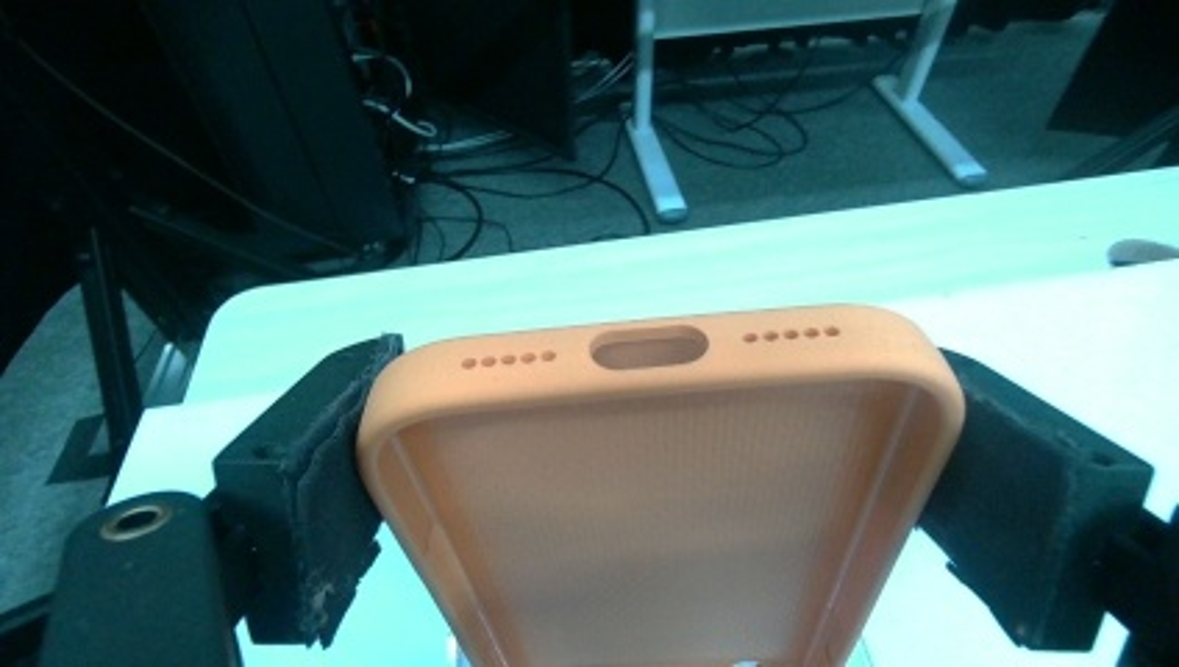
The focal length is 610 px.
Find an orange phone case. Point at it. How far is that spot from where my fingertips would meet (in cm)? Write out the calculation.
Where the fingertips would meet: at (640, 374), depth ≈ 11.4 cm
Orange phone case: at (649, 482), depth ≈ 8.2 cm
Forward = object depth - fingertip depth = 8.2 - 11.4 = -3.2 cm
Right of the fingertips ≈ -0.2 cm
Down from the fingertips ≈ 1.3 cm
Distance = √(forward² + right² + down²) = √((-3.2)² + (-0.2)² + 1.3²) = 3.5 cm
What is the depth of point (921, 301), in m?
0.316
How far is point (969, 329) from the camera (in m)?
0.302
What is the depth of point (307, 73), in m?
1.016
